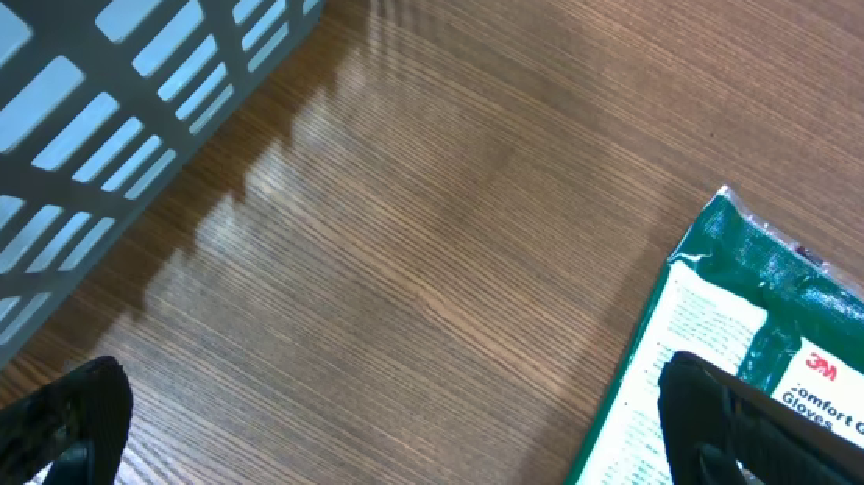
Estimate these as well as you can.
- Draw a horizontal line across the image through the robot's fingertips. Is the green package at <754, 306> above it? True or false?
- True.
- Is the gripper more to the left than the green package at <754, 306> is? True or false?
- True.
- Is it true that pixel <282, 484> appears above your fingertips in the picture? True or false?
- False.
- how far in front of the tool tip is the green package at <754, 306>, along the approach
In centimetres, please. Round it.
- 14 centimetres.
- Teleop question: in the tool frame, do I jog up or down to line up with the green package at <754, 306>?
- Down.
